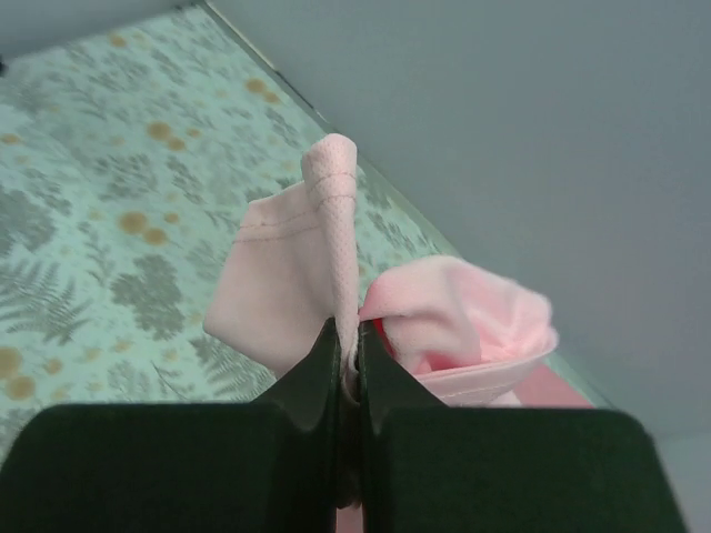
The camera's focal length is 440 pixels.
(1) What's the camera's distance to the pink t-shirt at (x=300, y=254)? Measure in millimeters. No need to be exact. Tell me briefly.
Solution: Looks like 160 millimetres.
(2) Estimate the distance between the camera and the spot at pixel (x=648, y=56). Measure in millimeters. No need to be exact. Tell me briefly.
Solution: Around 410 millimetres.
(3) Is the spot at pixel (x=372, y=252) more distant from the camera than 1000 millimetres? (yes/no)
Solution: no
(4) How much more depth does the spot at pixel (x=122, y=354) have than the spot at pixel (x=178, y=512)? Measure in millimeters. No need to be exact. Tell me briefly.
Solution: 527 millimetres farther.
